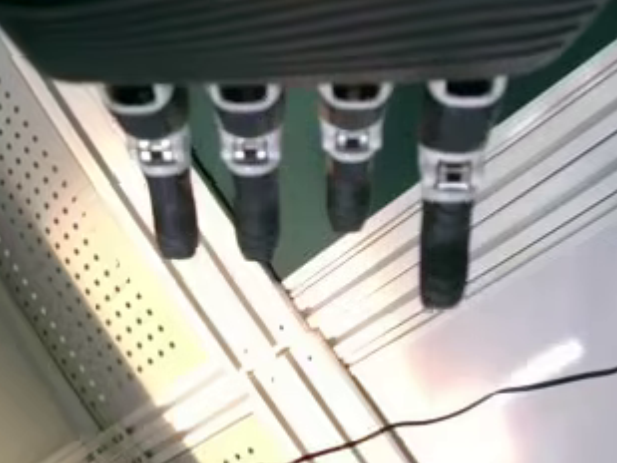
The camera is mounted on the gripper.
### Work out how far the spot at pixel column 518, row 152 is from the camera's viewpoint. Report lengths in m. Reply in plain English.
It's about 0.615m away.

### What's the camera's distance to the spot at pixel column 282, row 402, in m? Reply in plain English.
The depth is 0.760m.

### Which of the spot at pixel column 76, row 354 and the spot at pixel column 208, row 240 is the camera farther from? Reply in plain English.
The spot at pixel column 76, row 354 is the more distant one.

